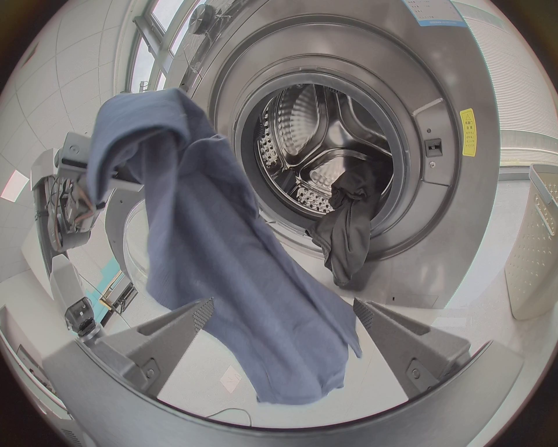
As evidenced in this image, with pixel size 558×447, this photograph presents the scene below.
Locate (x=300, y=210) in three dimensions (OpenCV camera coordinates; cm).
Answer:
(5.7, -3.5, 40.1)

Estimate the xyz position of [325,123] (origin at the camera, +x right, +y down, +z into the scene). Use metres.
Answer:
(0.141, -0.304, 0.396)

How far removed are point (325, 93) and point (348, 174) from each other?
25.3cm

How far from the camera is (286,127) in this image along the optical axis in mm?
495

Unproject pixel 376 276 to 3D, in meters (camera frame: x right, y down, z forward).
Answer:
(0.237, 0.130, 0.319)

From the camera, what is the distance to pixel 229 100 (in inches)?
8.44

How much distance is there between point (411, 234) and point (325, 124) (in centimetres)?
38.3

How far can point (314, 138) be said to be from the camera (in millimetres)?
456

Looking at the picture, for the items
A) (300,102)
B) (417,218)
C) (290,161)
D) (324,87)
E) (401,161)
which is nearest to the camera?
(401,161)

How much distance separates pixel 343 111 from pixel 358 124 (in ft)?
0.19

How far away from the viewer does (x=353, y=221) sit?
10.42 inches

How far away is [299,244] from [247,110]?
334mm

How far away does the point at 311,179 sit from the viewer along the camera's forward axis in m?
0.58

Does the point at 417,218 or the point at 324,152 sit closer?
the point at 417,218

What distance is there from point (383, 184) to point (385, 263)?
170mm

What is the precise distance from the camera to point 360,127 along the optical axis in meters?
0.35

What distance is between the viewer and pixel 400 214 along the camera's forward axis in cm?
19.9

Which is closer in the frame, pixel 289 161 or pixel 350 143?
pixel 350 143

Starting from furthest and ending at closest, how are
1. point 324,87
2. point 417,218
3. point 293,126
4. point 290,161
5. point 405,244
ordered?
point 290,161 → point 293,126 → point 324,87 → point 405,244 → point 417,218

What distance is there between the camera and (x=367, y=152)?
15.50 inches

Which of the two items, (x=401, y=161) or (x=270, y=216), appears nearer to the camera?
(x=401, y=161)

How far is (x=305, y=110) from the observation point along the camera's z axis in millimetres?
417

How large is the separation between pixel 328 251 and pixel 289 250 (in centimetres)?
17.6
